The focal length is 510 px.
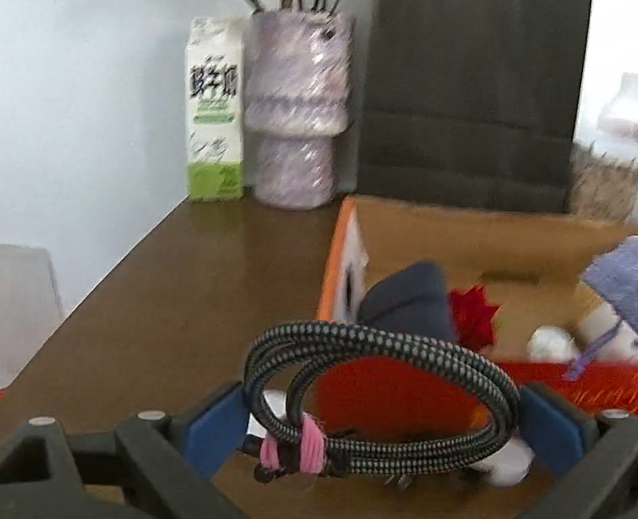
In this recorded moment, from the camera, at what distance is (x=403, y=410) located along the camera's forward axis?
269 millimetres

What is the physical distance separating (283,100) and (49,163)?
48.7cm

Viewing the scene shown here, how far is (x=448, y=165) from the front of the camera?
0.580 m

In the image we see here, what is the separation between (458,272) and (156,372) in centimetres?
29.2

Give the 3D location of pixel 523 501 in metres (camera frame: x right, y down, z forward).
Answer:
(0.110, 0.136, 0.242)

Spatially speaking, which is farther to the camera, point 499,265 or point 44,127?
point 44,127

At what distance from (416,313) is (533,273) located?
0.200 m

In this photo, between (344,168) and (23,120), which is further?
(23,120)

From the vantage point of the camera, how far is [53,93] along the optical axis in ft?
2.401

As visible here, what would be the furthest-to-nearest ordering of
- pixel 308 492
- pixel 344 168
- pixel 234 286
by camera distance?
pixel 344 168 > pixel 234 286 > pixel 308 492

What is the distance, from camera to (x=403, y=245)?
1.549 feet

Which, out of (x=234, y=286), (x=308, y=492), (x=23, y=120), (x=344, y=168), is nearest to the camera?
(x=308, y=492)

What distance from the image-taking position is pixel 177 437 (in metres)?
0.107

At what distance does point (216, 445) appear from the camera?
121mm

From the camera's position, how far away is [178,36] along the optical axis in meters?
0.668

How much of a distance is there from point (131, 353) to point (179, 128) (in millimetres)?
455

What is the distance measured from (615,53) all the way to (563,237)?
0.346 meters

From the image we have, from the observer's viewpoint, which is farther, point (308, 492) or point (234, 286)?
point (234, 286)

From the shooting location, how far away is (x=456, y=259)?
1.545 ft

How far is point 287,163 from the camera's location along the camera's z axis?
2.012 feet

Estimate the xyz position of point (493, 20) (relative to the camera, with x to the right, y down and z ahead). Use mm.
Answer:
(192, -275, 506)

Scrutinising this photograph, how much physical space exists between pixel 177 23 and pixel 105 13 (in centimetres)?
13.0

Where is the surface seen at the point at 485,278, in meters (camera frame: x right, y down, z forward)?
(0.160, 0.018, 0.472)
